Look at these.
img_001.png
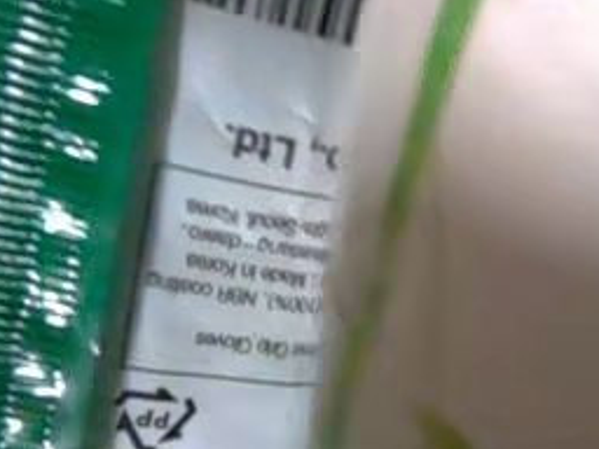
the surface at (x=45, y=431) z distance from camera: 0.082 m.
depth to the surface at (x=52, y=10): 0.077 m.
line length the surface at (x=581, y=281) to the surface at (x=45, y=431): 0.058 m.
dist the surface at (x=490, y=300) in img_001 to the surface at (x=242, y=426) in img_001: 0.031 m.
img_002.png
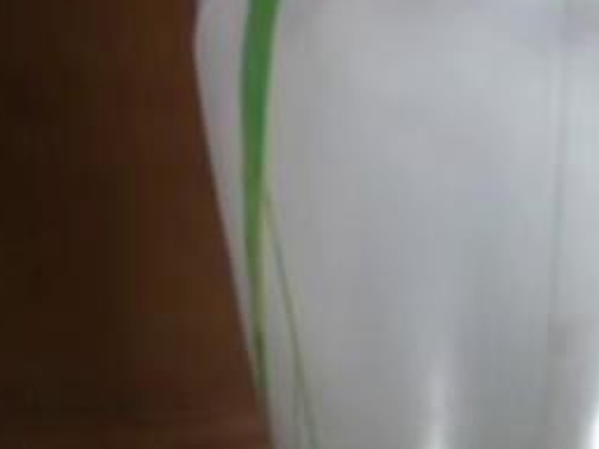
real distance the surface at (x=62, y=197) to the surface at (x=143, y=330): 0.034 m.
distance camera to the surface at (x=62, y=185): 0.185 m.
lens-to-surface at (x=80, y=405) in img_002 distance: 0.181 m.
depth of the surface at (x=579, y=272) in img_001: 0.082 m.
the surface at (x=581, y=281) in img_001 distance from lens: 0.082 m.
